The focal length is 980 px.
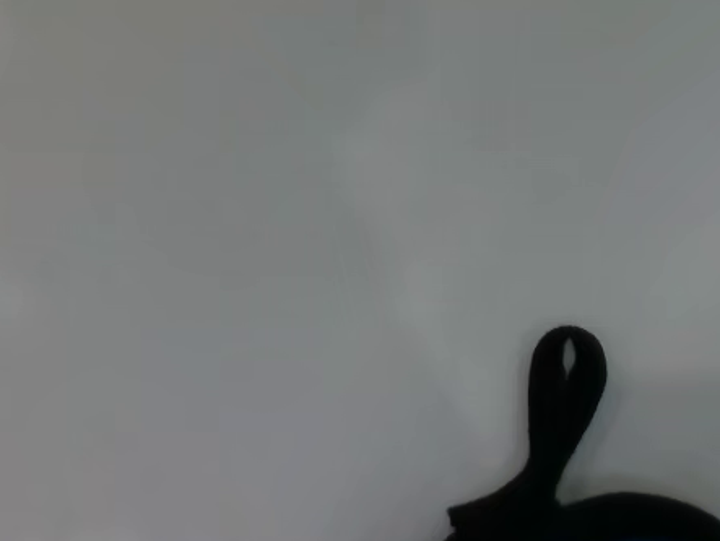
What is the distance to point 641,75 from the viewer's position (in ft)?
0.811

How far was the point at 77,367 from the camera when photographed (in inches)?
8.08

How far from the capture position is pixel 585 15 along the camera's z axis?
25.2 cm

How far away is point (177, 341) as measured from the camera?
0.687 feet

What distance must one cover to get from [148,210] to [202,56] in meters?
0.042

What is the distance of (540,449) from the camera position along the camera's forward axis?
20.6 cm

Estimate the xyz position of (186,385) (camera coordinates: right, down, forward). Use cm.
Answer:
(-3.7, 2.4, 20.6)

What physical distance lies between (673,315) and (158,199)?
4.68 inches

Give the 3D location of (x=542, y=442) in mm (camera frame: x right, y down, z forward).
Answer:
(38, 36, 207)

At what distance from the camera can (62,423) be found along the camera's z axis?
0.201 metres

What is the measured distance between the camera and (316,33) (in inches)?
9.51

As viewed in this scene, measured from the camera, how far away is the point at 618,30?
0.251 meters

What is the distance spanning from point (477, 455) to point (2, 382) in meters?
0.100

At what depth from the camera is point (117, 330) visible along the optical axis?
209 millimetres

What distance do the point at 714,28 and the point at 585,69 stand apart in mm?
36

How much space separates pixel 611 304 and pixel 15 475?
13.3 cm

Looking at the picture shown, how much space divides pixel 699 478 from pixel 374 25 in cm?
12.9

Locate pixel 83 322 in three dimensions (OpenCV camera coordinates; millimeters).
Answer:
(-59, 11, 209)
